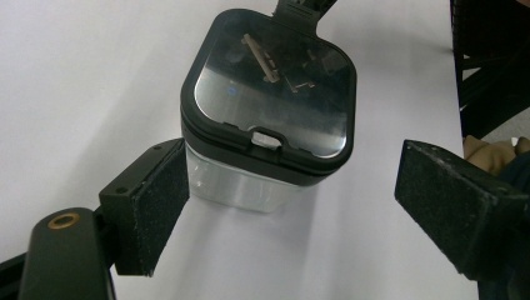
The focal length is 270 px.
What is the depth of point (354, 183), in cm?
21.4
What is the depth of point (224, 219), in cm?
17.4
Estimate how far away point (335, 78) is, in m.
0.128
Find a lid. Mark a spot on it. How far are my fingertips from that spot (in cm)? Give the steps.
Where the fingertips would meet: at (289, 154), depth ≈ 11.2 cm
Lid: at (269, 86), depth ≈ 11.7 cm
Forward = object depth − fingertip depth = 11.7 − 11.2 = 0.5 cm
Right of the fingertips ≈ -0.8 cm
Down from the fingertips ≈ -2.9 cm
Total distance = √(forward² + right² + down²) = √(0.5² + (-0.8)² + (-2.9)²) = 3.0 cm
